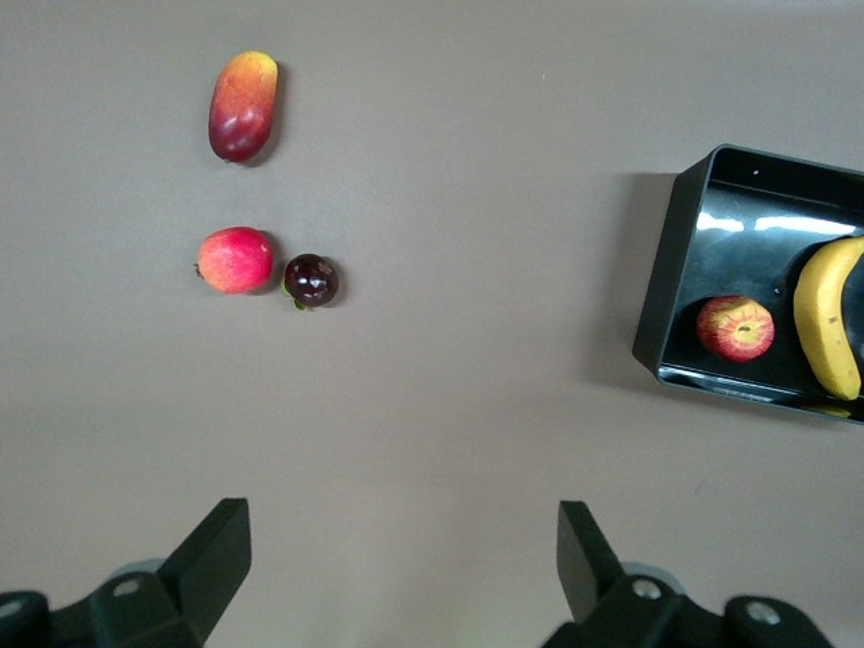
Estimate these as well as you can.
Side to side, the width of the dark red fruit at column 311, row 282 is about 5.9 centimeters.
The distance between the camera and the dark red fruit at column 311, row 282 comes out to 57.6 centimeters.
